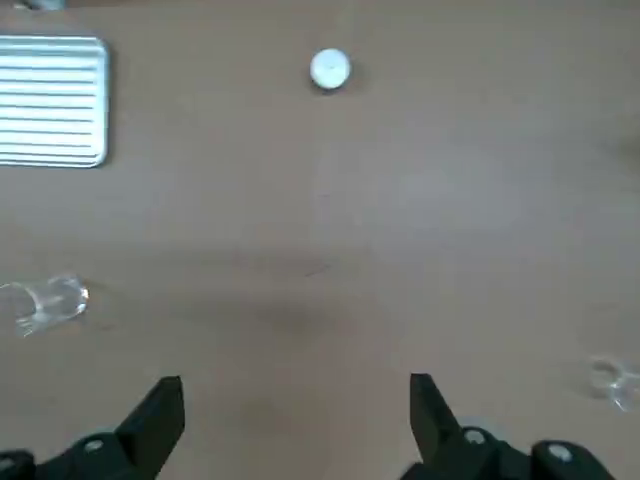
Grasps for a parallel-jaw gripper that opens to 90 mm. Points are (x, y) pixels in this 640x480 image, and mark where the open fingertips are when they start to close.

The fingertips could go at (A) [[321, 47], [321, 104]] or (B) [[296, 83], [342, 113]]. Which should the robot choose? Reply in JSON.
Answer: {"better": "A", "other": "slips"}

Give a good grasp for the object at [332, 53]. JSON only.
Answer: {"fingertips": [[307, 82], [356, 70]]}

